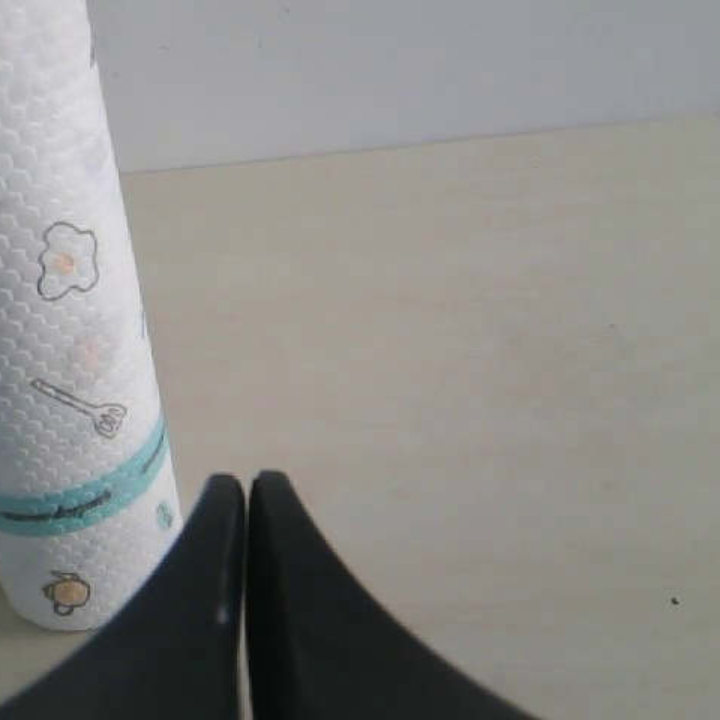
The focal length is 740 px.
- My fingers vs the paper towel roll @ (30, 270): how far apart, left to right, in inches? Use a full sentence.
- Centering the tool tip on the paper towel roll @ (30, 270) calls for a sideways translation of 2.4 inches left.
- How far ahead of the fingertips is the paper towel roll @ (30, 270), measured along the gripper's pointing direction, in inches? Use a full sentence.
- Along the gripper's pointing direction, the paper towel roll @ (30, 270) lies ahead of the fingertips by 4.1 inches.
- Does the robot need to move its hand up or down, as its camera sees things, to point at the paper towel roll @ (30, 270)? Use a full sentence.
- In the gripper's camera frame, the direction toward the paper towel roll @ (30, 270) is up.
